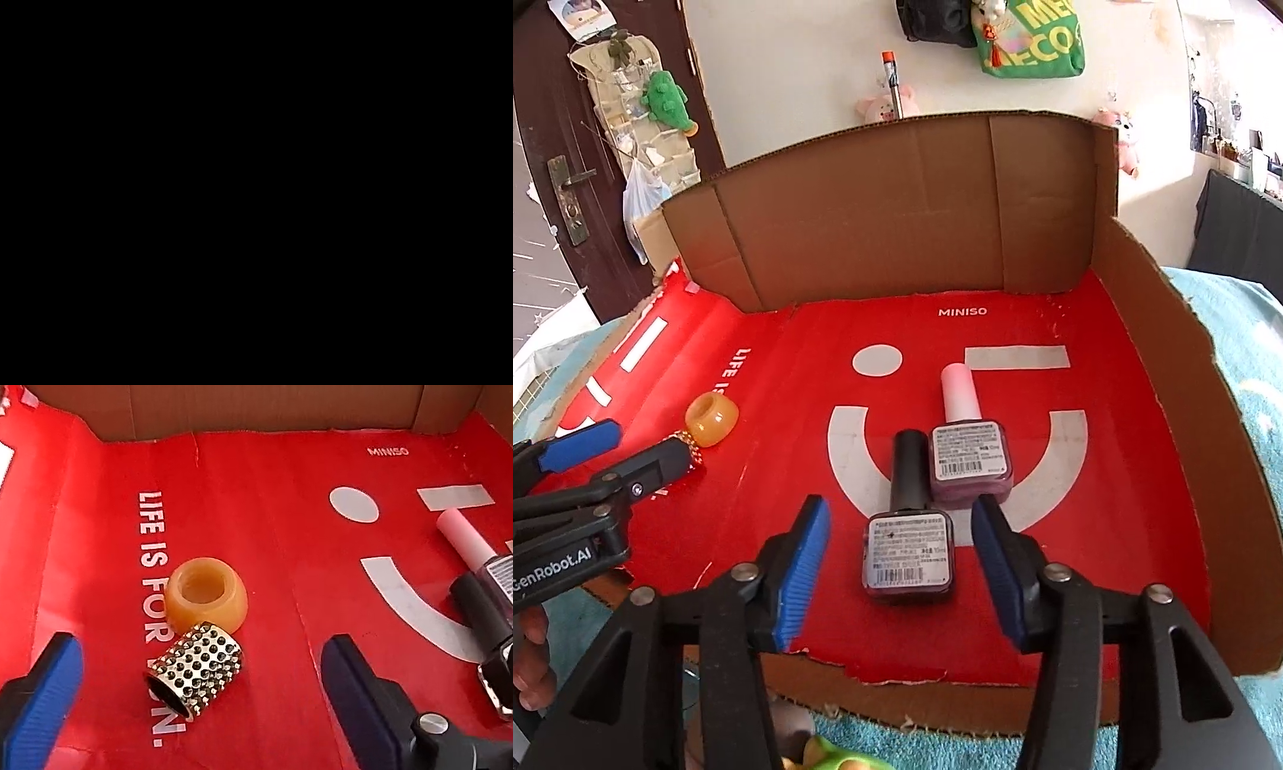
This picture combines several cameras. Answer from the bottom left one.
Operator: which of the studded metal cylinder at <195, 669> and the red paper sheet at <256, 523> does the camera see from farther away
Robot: red paper sheet
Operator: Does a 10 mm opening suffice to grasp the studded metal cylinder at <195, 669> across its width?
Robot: no
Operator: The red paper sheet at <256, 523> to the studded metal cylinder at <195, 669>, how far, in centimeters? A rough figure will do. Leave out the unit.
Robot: 10
